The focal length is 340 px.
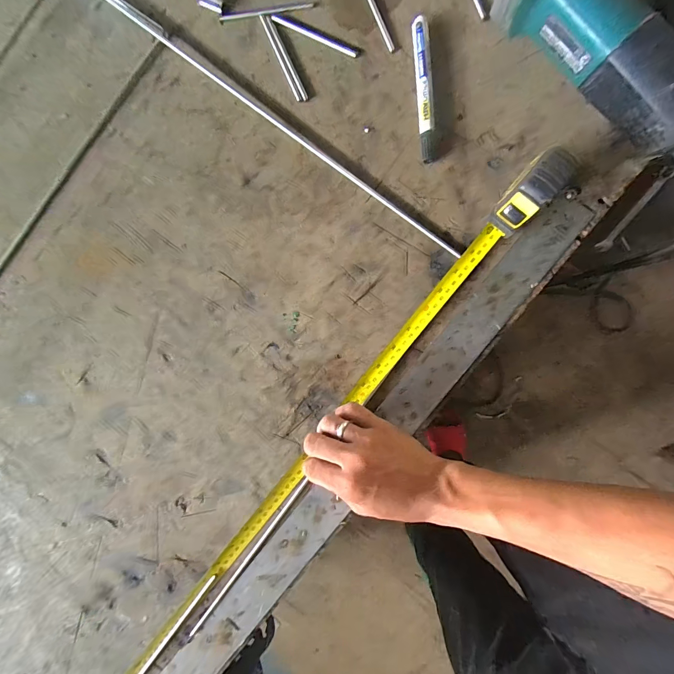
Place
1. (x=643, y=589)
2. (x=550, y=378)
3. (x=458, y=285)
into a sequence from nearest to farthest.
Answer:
(x=643, y=589) < (x=458, y=285) < (x=550, y=378)

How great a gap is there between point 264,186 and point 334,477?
304 millimetres

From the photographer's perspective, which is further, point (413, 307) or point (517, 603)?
point (517, 603)

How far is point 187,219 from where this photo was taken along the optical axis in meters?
0.38

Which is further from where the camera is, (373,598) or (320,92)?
(373,598)

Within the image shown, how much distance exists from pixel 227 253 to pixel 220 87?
180mm

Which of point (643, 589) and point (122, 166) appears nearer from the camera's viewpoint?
point (643, 589)

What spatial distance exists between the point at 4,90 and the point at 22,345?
0.955ft

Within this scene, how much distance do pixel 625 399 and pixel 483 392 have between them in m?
0.43

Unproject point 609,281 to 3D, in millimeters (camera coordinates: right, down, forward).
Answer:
(815, -167, 1014)

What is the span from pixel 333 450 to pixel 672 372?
1.28 meters

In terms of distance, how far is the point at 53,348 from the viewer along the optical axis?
1.253ft

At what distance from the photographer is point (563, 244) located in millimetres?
344

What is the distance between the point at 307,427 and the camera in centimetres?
36.8

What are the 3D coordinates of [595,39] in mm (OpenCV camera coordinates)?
(224, -258, 295)

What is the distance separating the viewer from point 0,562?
1.254 ft

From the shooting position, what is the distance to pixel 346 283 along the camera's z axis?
14.34 inches

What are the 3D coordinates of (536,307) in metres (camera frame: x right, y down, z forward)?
(0.606, -0.089, 1.029)

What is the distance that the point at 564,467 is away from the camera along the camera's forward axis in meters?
1.06

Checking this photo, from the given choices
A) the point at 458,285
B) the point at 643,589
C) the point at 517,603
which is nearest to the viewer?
the point at 643,589

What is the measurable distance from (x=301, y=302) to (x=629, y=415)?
119.5 centimetres

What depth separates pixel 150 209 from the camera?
38.1 centimetres

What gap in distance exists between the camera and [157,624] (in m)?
0.37
